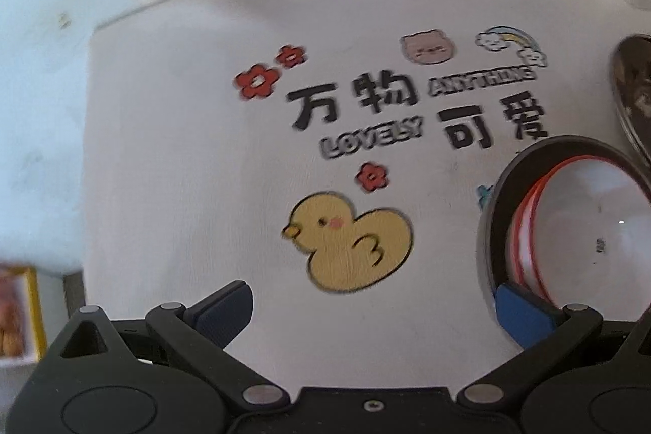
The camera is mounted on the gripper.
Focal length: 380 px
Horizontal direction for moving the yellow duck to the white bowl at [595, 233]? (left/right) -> right
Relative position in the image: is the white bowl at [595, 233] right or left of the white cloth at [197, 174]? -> right
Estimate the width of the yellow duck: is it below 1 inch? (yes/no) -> no
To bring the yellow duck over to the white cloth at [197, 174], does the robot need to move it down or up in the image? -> up
